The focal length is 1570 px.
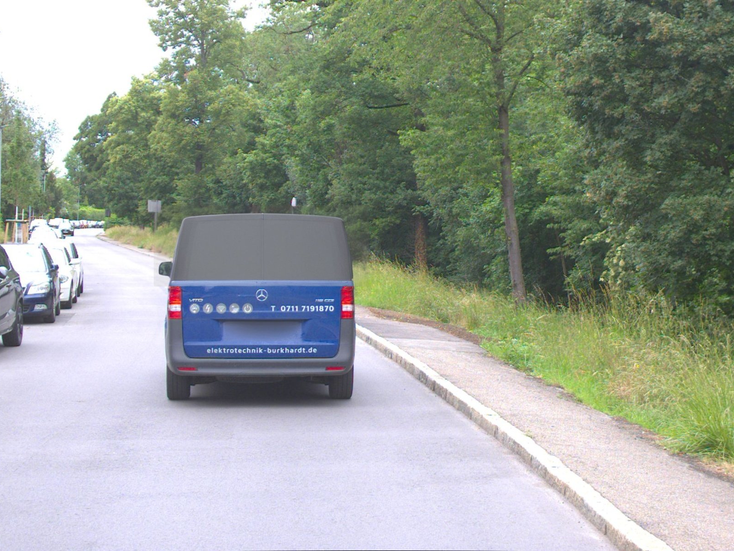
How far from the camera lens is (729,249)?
67.7ft

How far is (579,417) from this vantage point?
43.4ft

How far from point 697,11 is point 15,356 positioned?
982cm

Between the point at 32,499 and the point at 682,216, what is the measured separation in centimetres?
1405

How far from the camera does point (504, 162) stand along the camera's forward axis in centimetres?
3738

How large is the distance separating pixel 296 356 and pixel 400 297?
972 inches

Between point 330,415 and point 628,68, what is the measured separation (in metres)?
9.47

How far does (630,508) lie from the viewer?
312 inches

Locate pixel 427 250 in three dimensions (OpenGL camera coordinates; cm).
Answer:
(261, 111, -6817)

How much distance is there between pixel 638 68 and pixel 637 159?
1.27m

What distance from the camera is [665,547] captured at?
22.9 ft

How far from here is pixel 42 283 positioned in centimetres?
2919

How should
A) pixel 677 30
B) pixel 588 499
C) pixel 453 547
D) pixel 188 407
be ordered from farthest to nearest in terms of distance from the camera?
pixel 677 30
pixel 188 407
pixel 588 499
pixel 453 547

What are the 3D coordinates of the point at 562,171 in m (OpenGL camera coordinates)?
(5.35, 2.84, -43.12)

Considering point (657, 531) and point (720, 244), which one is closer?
point (657, 531)

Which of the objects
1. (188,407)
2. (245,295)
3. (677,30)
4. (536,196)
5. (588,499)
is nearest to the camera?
(588,499)

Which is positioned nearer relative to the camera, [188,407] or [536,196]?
[188,407]

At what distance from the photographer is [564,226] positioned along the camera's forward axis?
4322cm

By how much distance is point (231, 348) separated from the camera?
47.7ft

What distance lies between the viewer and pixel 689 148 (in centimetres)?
2079

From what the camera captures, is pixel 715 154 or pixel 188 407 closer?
pixel 188 407

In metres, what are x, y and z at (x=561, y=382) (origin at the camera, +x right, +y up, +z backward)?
(2.14, -1.16, -17.29)

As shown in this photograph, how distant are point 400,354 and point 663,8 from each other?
6068mm
